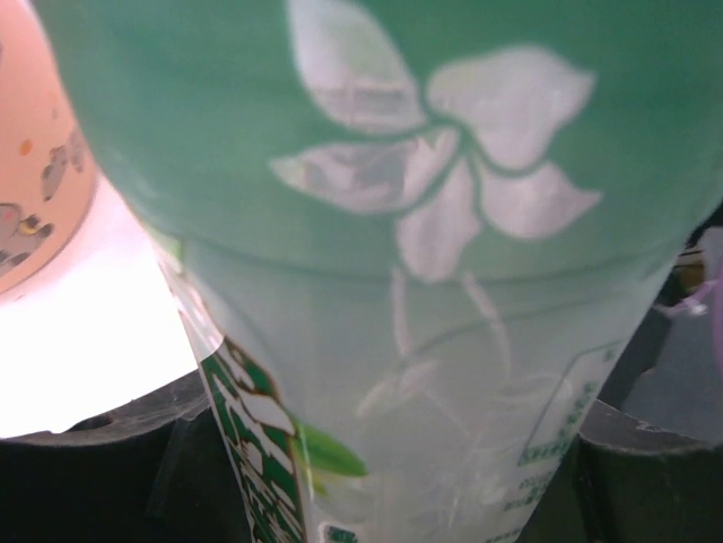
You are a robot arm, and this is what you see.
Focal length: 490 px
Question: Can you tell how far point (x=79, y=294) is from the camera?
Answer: roughly 367 mm

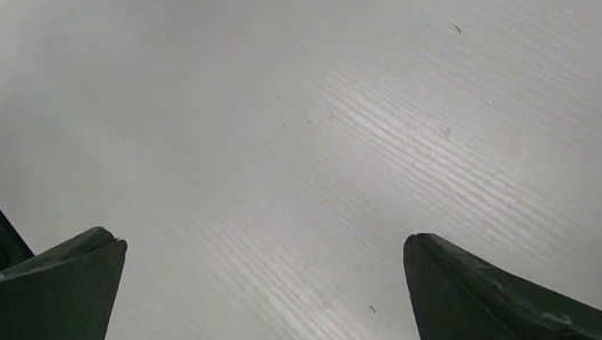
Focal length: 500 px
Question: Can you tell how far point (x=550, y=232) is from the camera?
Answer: roughly 260 mm

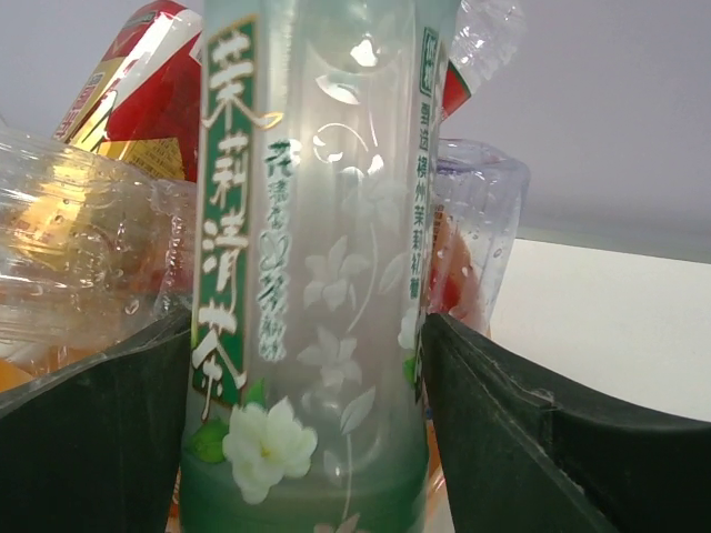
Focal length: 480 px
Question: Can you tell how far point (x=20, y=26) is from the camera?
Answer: roughly 545 mm

